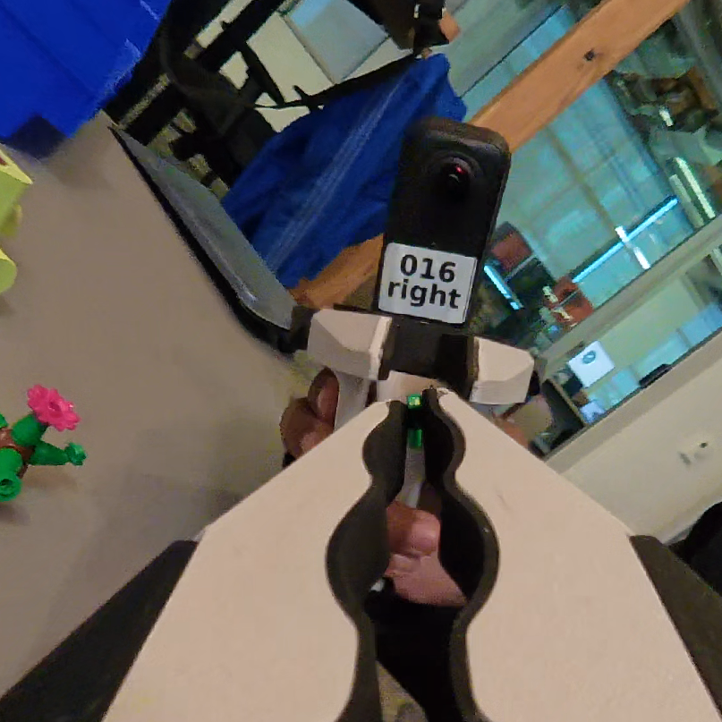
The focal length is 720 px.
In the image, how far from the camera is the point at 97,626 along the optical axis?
81 millimetres

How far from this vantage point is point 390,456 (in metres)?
0.118

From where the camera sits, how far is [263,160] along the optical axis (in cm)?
204.2

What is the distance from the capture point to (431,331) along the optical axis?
10.95 inches

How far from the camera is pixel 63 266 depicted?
1.187 feet

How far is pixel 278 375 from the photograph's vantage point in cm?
49.9

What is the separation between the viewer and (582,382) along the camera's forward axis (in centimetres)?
452.8
